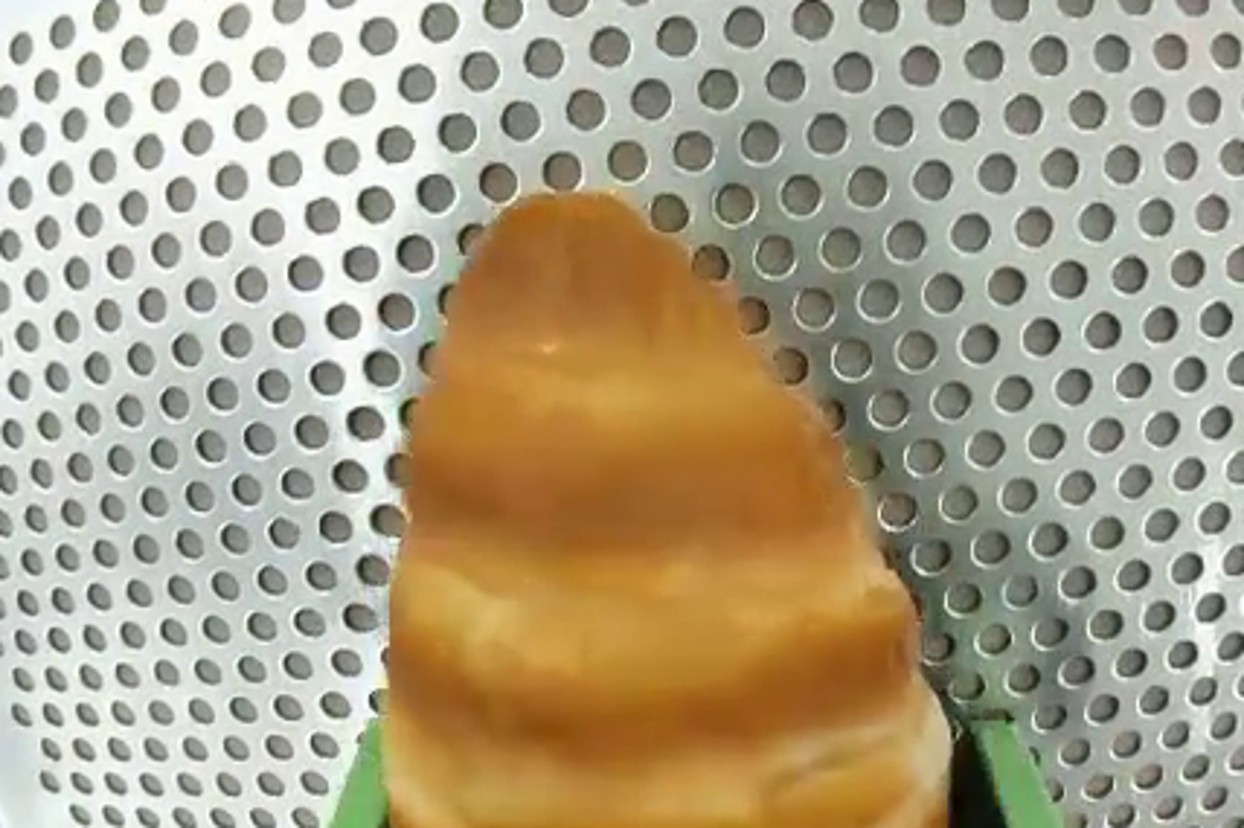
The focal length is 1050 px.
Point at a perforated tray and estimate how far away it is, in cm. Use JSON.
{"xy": [1103, 100], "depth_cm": 11.9}
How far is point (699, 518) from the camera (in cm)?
10.0
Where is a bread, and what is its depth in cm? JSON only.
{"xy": [669, 733], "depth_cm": 9.8}
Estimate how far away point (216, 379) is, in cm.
13.5
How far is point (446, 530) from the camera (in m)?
0.10
